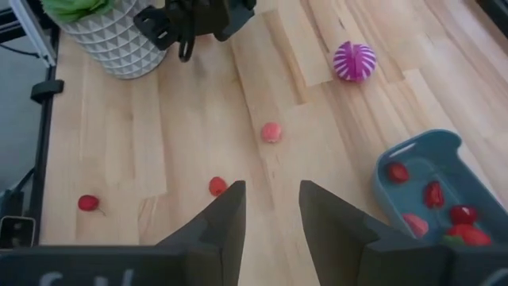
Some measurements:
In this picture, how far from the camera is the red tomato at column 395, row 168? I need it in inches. 12.0 in
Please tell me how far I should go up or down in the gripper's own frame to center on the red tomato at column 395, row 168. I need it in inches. Down 3.0 in
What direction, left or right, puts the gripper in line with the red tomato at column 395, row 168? Right
